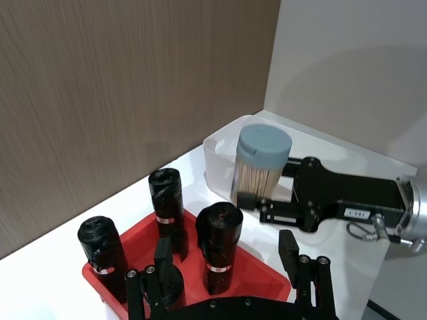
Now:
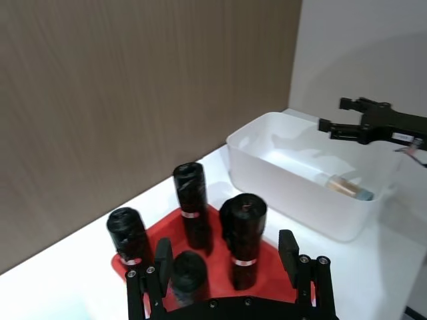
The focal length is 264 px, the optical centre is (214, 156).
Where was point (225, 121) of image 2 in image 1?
[201, 122]
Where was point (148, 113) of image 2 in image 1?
[122, 113]
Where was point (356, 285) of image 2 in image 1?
hidden
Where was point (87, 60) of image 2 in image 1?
[57, 57]
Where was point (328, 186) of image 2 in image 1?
hidden
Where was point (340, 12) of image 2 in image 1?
[316, 20]
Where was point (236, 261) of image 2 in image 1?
[211, 268]
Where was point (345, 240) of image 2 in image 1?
[315, 243]
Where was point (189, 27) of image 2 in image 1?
[167, 27]
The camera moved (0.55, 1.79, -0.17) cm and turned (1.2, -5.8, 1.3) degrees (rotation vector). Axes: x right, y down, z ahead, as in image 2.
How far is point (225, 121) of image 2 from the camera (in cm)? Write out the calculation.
Match in image 1: (201, 122)
Lens distortion: small
Corrected for the turn = (201, 122) rotated by (-1.2, 5.8, -1.3) degrees = (227, 128)
Parallax in y = 128 - 121 = 7 px, too small to triangulate
Estimated depth: about 71.1 cm
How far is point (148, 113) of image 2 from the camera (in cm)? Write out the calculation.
Match in image 1: (122, 113)
Lens distortion: small
Corrected for the turn = (122, 113) rotated by (-1.2, 5.8, -1.3) degrees = (150, 122)
Parallax in y = 122 - 113 = 9 px, too small to triangulate
Estimated depth: about 52.7 cm
